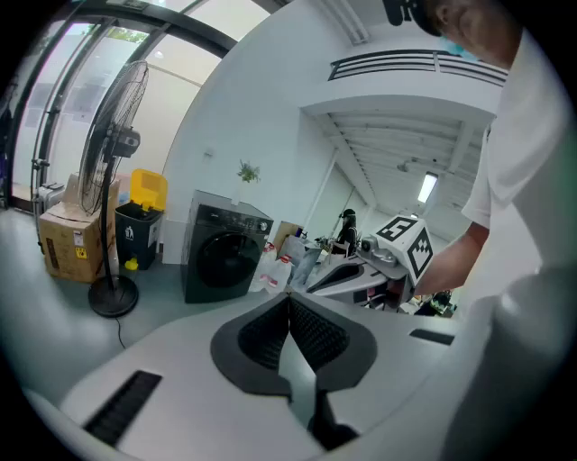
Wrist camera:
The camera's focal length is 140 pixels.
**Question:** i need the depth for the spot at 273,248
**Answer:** 1.73 meters

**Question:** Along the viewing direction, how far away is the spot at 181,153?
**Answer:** 0.99 meters

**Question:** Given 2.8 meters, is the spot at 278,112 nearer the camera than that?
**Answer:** Yep

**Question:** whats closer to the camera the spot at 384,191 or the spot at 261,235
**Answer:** The spot at 261,235

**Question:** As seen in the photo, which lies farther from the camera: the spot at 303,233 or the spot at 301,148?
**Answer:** The spot at 303,233

